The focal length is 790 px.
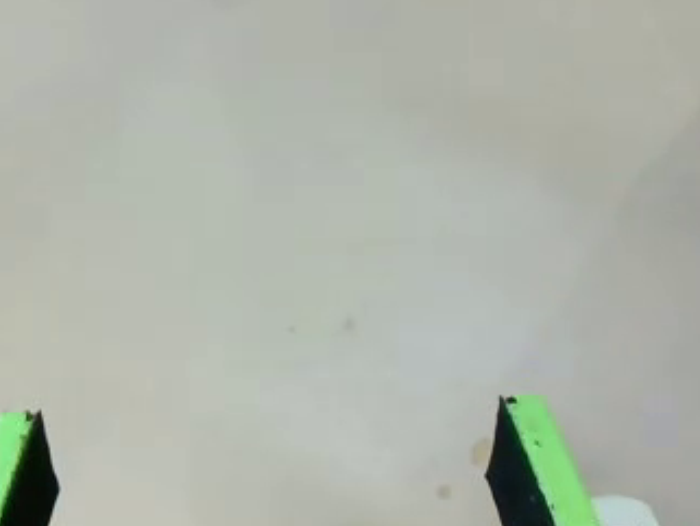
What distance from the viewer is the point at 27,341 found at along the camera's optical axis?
0.383 meters

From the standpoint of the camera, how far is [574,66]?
35.5 centimetres

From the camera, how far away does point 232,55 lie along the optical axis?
39.4 centimetres

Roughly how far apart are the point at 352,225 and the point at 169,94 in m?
0.123

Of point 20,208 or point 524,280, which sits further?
point 20,208

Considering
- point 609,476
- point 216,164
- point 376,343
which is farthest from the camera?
point 216,164

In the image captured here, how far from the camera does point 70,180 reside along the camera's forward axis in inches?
15.69

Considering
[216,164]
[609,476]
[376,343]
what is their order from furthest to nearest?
[216,164], [376,343], [609,476]

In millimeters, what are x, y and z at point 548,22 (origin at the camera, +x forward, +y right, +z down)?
(363, 98, -113)

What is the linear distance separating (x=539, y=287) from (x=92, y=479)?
22.5cm

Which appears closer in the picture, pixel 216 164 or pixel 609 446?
pixel 609 446

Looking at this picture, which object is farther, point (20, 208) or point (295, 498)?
point (20, 208)

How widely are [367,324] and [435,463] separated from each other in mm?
68

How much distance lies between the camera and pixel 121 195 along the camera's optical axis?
1.280ft

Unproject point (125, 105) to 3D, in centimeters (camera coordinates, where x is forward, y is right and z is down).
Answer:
(40.2, -11.7, -8.3)

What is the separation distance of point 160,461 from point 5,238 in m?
0.151

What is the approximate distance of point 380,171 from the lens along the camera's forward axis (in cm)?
36.4

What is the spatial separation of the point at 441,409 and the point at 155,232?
16.2 cm

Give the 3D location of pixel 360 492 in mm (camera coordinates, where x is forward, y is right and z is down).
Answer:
(333, 6, 98)

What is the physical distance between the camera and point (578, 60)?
0.355 m

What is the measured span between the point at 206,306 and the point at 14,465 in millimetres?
252

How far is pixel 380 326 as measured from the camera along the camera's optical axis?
0.347 m

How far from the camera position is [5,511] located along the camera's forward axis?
0.106 meters
